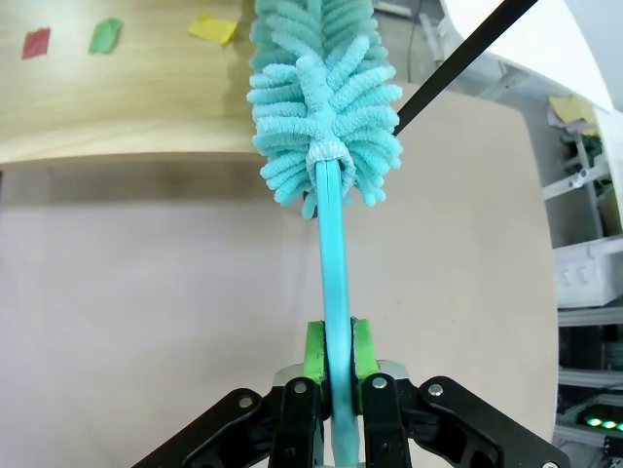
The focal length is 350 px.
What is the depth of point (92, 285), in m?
0.318
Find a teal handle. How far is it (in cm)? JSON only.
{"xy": [345, 429], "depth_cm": 11.4}
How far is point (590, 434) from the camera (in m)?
1.043
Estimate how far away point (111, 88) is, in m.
0.201
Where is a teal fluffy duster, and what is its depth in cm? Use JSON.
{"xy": [321, 97], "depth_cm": 12.5}
